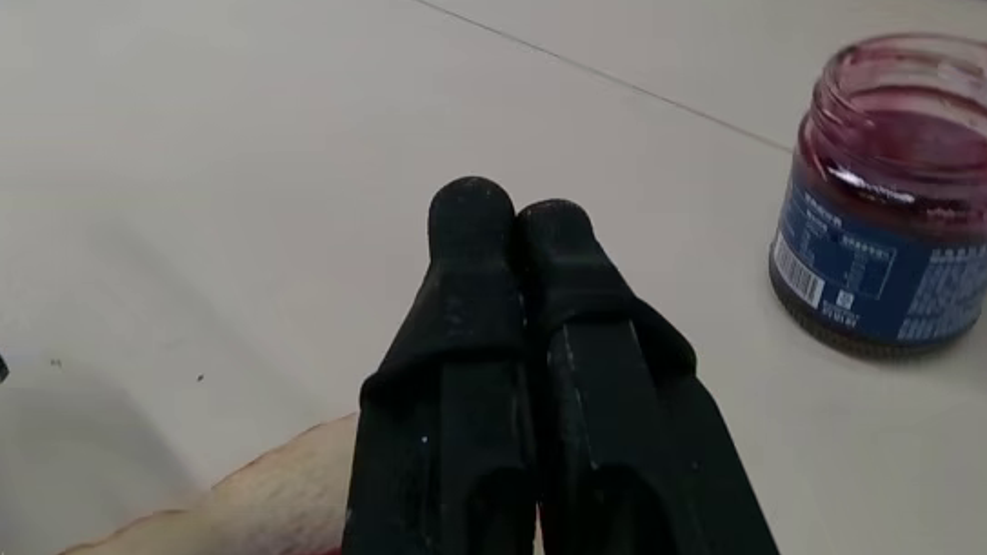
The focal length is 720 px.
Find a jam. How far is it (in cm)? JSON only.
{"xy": [902, 219], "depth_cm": 17.2}
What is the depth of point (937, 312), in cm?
18.7
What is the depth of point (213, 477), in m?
0.211
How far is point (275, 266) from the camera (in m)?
0.274
